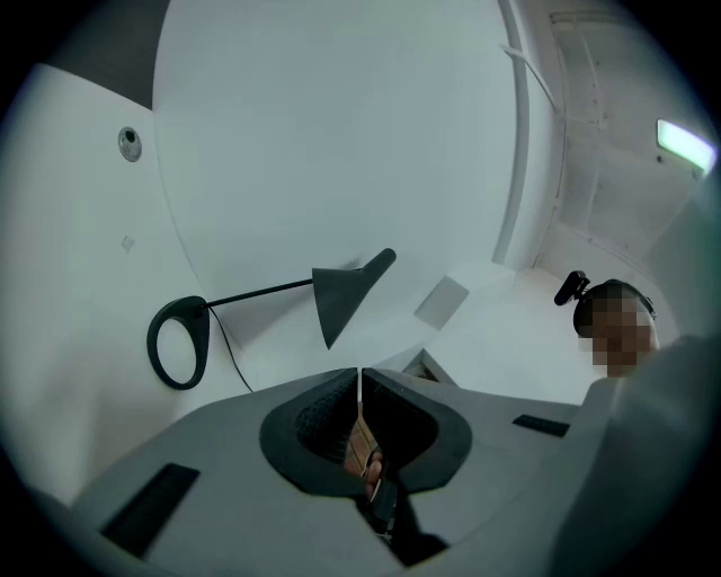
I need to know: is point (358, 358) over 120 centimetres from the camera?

no

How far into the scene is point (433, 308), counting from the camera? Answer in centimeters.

67.4

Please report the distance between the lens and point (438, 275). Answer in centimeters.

67.6

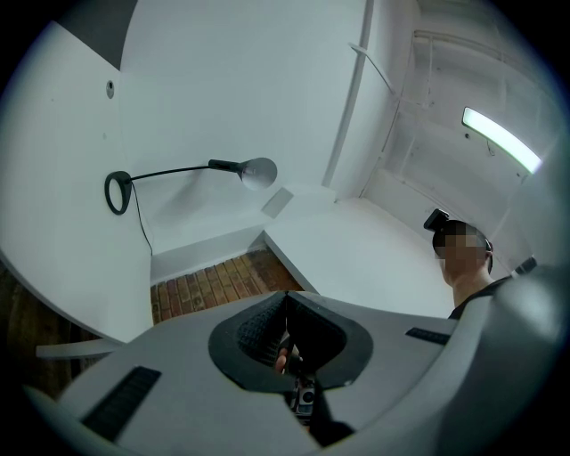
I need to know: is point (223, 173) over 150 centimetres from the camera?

no

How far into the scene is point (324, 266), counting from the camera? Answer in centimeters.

66.4

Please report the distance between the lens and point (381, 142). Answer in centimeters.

121.2

